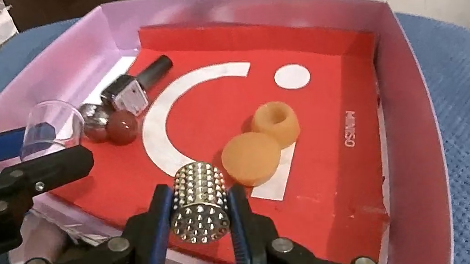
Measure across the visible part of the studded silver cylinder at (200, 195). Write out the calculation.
Actual size ≈ 3.9 cm
Opposite edges: (200, 161), (200, 244)
Apparent size = 244 - 161 = 83 px
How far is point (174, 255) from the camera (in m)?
0.15
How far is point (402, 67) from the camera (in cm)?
15.0
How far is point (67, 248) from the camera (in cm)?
16.0
